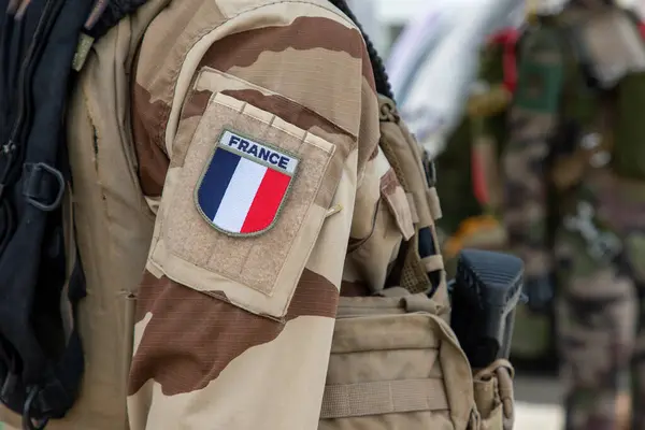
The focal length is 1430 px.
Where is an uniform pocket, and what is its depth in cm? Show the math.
Location: (245, 206)
Edge pixels: (224, 299), (267, 112)
Size in pixels = √((267 - 224)² + (299 - 112)²) = 192 px
True size ≈ 14.5 cm
Depth = focal length · true size / size in pixels = 1430 · 14.5 / 192 = 108.0 cm
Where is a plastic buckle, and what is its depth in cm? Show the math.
Location: (37, 184)
Edge pixels: (34, 163), (51, 211)
Size in pixels = √((51 - 34)² + (211 - 163)²) = 51 px
True size ≈ 4.0 cm
Depth = focal length · true size / size in pixels = 1430 · 4.0 / 51 = 112.2 cm
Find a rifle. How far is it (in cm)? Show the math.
Location: (485, 303)
Edge pixels: (482, 367), (489, 251)
Size in pixels = √((489 - 482)² + (367 - 251)²) = 116 px
True size ≈ 10.8 cm
Depth = focal length · true size / size in pixels = 1430 · 10.8 / 116 = 133.1 cm
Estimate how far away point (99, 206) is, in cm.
116.8
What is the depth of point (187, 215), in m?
1.077
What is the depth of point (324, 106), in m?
1.091
